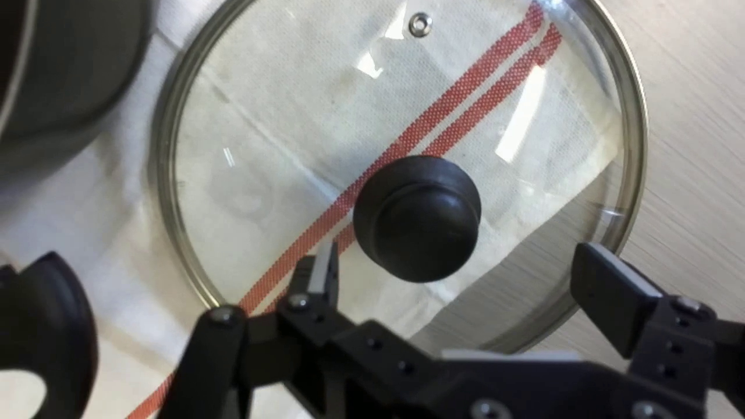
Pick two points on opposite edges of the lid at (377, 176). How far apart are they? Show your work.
Real span ≈ 25.8 cm
Opposite edges: (158, 176), (642, 176)
Span in the image = 642 − 158 = 484 px
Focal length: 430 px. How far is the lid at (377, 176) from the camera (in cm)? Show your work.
Depth = focal length × real span ÷ span in the image = 430 × 25.8 ÷ 484 = 22.9 cm
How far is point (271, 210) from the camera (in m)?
0.23
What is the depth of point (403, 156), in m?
0.22
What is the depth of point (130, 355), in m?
0.25
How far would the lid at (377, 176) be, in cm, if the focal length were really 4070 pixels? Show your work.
Depth = focal length × real span ÷ span in the image = 4070 × 25.8 ÷ 484 = 217.0 cm
